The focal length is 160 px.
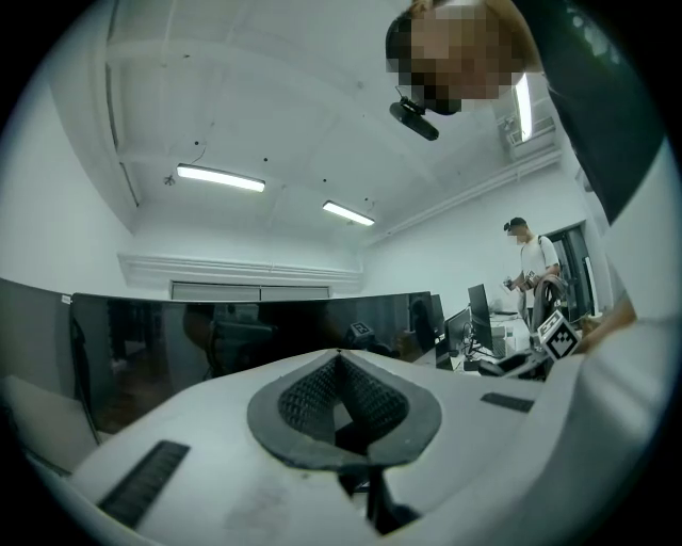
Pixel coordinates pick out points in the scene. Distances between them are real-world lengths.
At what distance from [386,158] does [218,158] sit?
8.771 ft

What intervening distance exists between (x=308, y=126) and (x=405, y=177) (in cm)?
202.6

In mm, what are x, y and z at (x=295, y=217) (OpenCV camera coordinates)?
(-1013, -1247, 3461)

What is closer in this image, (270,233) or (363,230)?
(270,233)

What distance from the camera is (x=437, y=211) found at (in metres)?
2.913

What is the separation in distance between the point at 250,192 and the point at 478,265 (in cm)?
449.8

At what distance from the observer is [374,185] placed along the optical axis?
2937 mm

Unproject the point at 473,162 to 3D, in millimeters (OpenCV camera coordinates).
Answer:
(2642, -2177, 2275)

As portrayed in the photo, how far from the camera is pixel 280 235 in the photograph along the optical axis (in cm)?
344.7

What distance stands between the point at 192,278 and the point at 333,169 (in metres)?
3.287

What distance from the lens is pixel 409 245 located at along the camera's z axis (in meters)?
3.638

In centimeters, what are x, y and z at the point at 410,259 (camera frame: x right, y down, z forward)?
(165.5, -29.2, 360.6)

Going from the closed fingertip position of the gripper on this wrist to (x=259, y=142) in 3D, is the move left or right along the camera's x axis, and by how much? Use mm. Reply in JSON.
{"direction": "left", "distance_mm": 1147}

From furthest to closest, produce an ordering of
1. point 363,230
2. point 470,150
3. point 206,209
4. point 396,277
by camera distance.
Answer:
point 363,230
point 396,277
point 206,209
point 470,150

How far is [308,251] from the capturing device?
12.438 ft

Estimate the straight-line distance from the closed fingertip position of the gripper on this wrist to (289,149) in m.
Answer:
2.755

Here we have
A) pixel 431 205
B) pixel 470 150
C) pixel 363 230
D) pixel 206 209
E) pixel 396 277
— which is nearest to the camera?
pixel 470 150

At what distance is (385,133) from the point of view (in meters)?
1.796

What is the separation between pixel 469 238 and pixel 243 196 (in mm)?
4457

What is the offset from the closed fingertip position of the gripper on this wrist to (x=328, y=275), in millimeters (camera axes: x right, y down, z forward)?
(-298, 35, 3818)

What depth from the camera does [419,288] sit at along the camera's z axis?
3.402 metres

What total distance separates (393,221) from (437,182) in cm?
139.5

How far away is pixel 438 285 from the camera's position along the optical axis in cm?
308.3

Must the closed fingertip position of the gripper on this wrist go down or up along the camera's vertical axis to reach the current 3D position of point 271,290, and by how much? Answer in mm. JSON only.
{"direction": "down", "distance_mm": 373}

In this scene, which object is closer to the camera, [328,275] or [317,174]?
[317,174]

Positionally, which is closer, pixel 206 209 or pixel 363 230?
pixel 206 209

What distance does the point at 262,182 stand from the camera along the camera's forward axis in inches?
73.17
